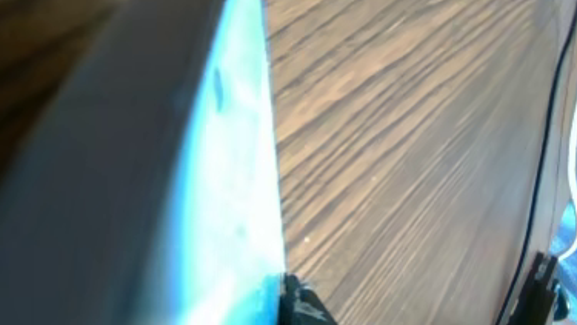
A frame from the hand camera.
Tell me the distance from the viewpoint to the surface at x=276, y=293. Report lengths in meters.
0.080 meters.
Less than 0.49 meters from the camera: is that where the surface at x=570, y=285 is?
No.
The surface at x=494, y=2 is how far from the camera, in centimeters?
24.3 centimeters.
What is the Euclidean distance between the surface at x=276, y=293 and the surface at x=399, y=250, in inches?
5.6 inches.
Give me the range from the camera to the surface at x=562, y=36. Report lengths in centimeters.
41.2 centimeters.
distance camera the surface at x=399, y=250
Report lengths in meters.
0.212 meters.
